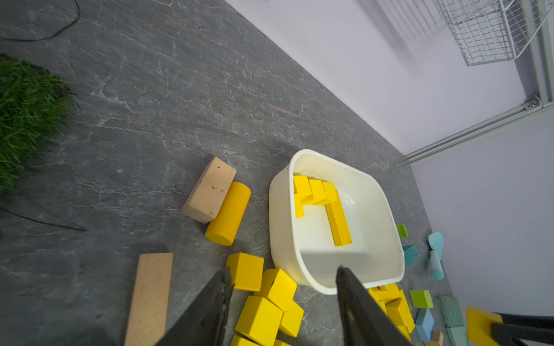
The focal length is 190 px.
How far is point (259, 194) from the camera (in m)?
0.272
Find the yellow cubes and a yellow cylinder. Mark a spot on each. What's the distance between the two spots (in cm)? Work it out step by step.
Yellow cubes: at (259, 319), depth ≈ 18.2 cm
Yellow cylinder: at (229, 213), depth ≈ 20.4 cm
Difference across the image ≈ 9.4 cm
Depth difference = 20.4 − 18.2 = 2.2 cm
Straight-line distance = √(difference across the image² + depth difference²) = √(9.4² + 2.2²) = 9.7 cm
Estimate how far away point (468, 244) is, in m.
0.616
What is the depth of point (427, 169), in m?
0.786
